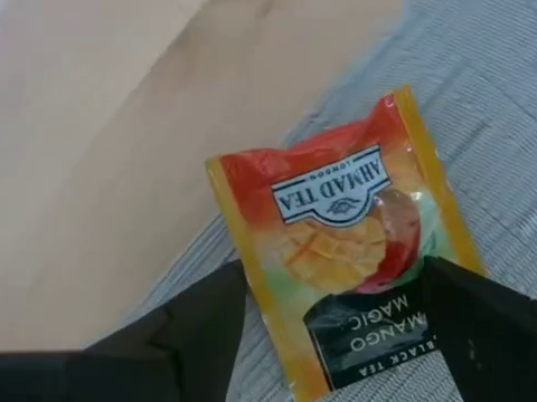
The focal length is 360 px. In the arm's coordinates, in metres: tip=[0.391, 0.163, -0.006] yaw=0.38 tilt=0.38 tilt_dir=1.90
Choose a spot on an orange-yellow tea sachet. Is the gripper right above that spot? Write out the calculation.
Orange-yellow tea sachet: pixel (339, 222)
Going straight down, the gripper lands at: (330, 267)
Error right in the picture ≈ 0.000 m
Error up in the picture ≈ 0.014 m
Picture right, in the arm's axes = (cos(yaw), sin(yaw)) = (cos(0.38), sin(0.38)) = (0.929, 0.371)
Picture up, in the arm's axes = (-sin(yaw), cos(yaw)) = (-0.371, 0.929)
Move = error right * picture right + error up * picture up = 0.000 * (0.929, 0.371) + 0.014 * (-0.371, 0.929) = (-0.005, 0.013) m
Target = tip + move = (0.391, 0.163) + (-0.005, 0.013) = (0.386, 0.176) m
Length of the move = sqrt((-0.005)^2 + 0.013^2) = 0.014 m
Lined up (within 0.02 m)? 0.014 < 0.02, so yes
